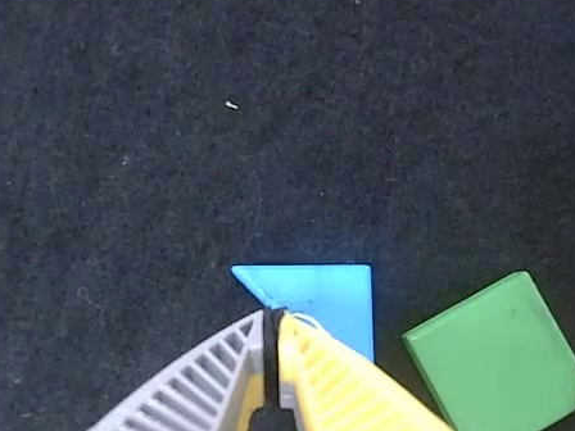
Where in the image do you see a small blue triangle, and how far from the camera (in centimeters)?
(315, 305), 13.9 centimeters

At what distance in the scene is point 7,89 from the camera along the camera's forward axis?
15.3 cm

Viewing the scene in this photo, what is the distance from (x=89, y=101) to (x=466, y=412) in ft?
0.399

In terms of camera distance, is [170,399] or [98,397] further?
[98,397]

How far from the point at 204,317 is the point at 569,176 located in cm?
10.3

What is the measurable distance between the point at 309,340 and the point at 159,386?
31 mm

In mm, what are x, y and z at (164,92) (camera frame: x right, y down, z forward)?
(-32, -32, 155)

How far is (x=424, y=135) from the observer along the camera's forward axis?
155 millimetres

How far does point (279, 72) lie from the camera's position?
0.157 metres

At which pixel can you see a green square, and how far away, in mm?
(497,362), 138 mm

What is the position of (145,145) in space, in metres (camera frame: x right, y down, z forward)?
(-0.036, -0.018, 0.152)

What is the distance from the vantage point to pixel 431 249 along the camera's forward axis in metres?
0.150

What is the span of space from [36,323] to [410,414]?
0.311 ft

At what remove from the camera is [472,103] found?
157 millimetres

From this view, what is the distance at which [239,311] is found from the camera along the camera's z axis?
0.145 m

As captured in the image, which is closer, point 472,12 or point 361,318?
point 361,318

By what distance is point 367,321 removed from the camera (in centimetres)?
13.8

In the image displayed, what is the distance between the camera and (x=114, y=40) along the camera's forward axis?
0.157 m
